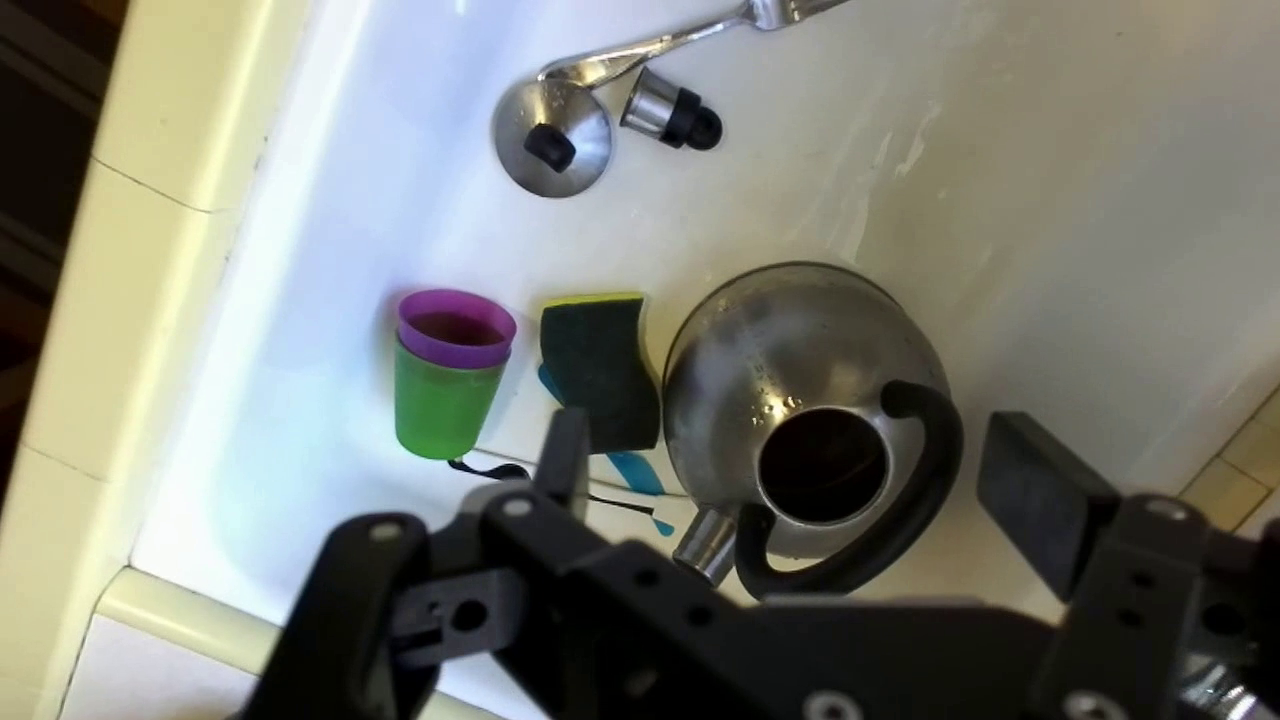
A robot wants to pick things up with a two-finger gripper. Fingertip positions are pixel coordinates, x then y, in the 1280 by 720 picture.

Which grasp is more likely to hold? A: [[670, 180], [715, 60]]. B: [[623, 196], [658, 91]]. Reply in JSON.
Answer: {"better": "A", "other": "finger_hits_object"}

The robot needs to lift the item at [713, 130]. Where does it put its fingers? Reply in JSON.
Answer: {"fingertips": [[657, 156], [695, 73]]}

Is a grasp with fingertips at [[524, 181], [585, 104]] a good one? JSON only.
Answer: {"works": true}

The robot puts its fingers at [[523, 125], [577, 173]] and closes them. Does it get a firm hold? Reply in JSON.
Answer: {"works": true}

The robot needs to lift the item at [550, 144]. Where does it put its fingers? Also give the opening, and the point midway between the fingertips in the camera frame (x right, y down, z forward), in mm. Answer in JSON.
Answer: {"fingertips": [[536, 169], [573, 118]], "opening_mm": 40, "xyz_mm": [-58, -140, 470]}

